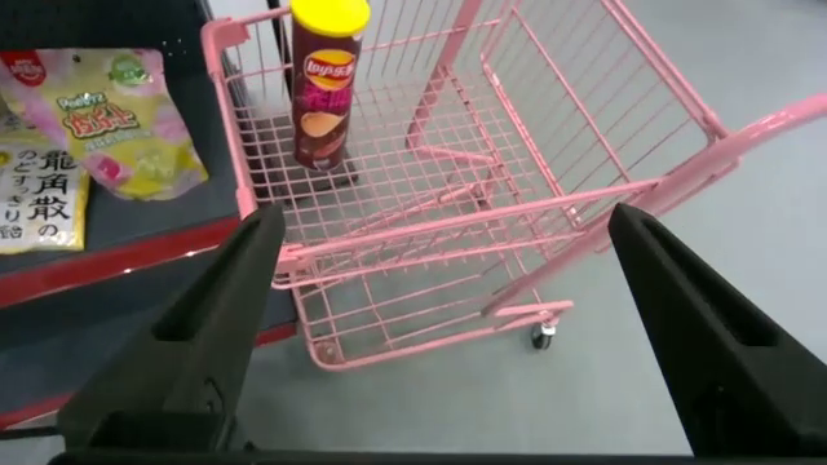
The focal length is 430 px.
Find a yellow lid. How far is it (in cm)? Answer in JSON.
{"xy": [326, 23], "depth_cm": 35.9}
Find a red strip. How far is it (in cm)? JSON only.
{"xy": [277, 333], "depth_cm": 95.0}
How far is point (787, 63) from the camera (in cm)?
181.1
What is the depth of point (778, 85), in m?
1.746
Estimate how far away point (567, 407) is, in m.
1.020
